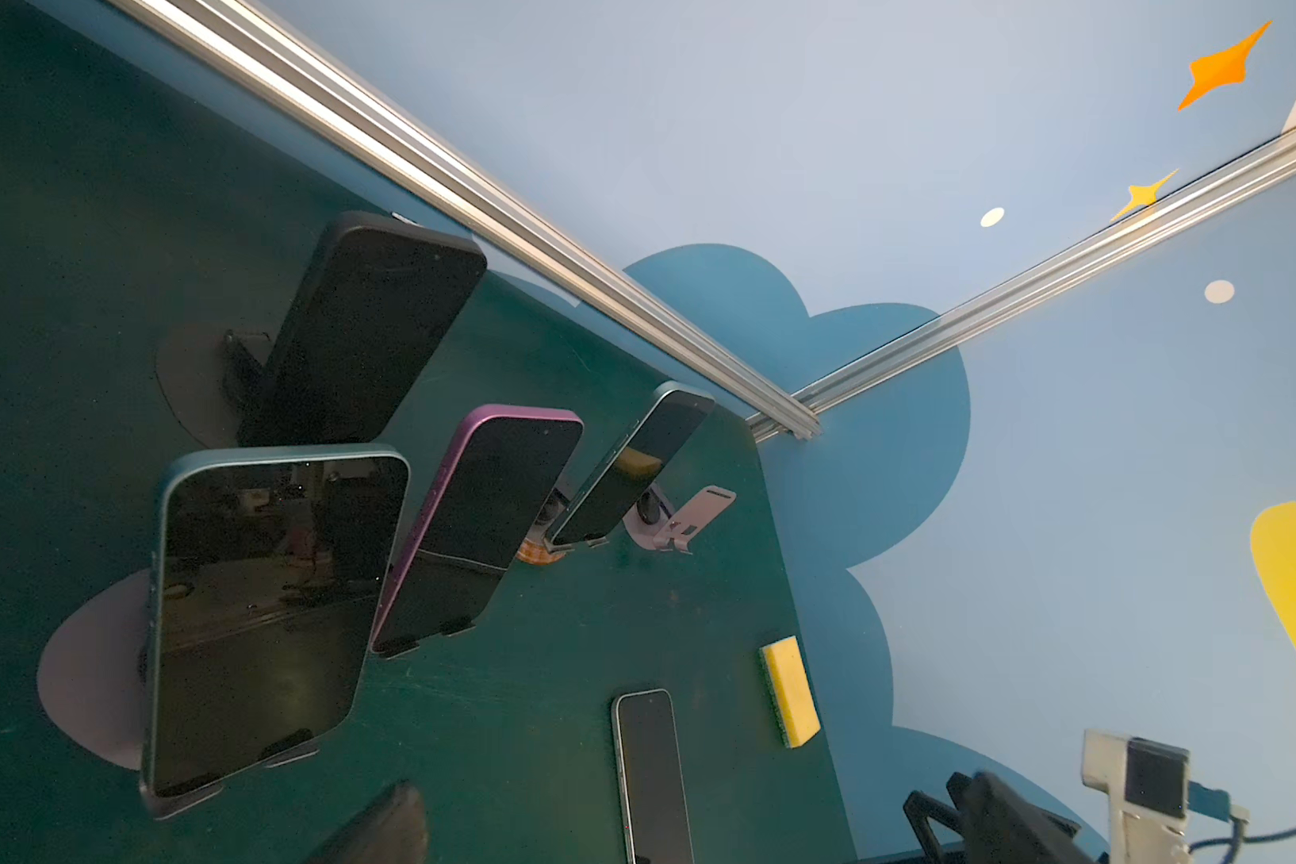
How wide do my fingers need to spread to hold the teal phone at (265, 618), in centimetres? 7.7 centimetres.
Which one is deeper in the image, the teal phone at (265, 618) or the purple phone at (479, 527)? The purple phone.
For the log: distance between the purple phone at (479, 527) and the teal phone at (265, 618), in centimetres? 8.9 centimetres.
